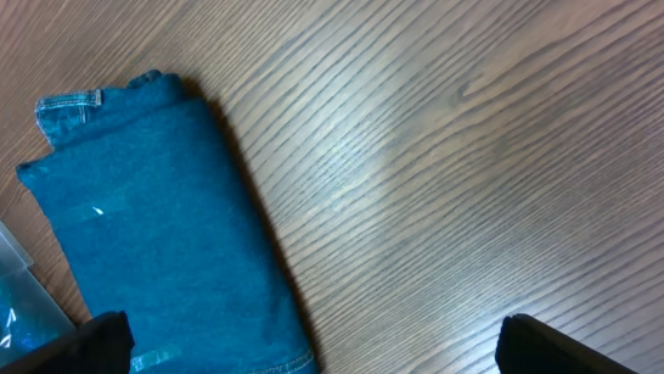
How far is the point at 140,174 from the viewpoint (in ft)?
0.987

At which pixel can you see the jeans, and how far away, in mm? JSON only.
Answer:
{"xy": [159, 227], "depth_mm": 315}

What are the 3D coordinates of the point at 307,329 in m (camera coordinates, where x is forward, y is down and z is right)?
(0.369, 0.134, -0.024)

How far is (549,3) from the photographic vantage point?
28.7 centimetres

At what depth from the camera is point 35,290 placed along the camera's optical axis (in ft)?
1.311

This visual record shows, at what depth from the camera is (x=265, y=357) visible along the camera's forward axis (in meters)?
0.334

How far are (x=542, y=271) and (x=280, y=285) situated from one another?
0.705ft

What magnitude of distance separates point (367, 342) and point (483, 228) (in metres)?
0.146

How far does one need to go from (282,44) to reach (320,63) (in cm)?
3.6

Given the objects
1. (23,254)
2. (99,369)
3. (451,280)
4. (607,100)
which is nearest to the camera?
(99,369)

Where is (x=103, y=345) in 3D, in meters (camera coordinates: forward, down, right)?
(0.081, 0.034, -0.049)

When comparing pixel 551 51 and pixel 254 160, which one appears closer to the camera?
pixel 551 51

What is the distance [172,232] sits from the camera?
12.43 inches

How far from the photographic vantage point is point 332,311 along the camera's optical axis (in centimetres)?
36.1

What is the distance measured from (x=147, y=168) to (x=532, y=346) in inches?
11.35

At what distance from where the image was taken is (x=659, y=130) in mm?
290

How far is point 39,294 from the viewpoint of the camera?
40.0 cm
